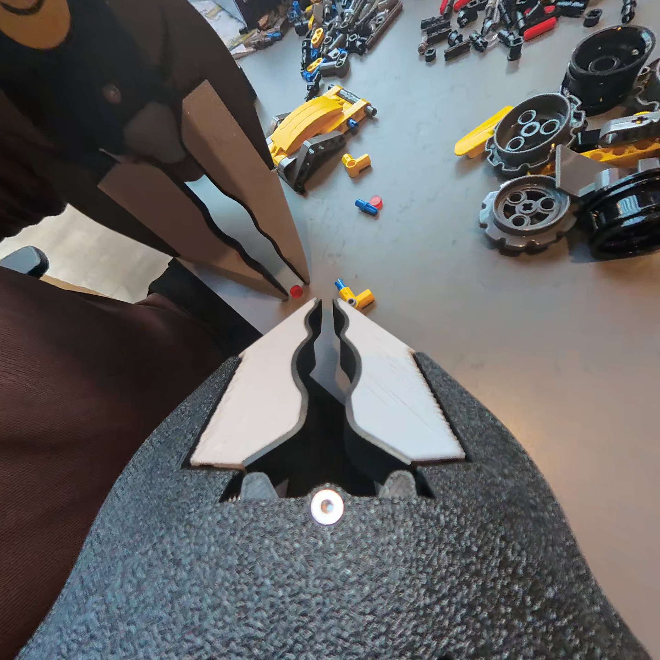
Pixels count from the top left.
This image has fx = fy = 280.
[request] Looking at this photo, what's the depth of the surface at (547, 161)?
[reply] Maybe 133 millimetres.
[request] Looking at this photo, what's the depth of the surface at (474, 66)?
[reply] Maybe 181 millimetres.
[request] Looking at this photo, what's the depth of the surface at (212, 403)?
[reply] Maybe 77 millimetres.
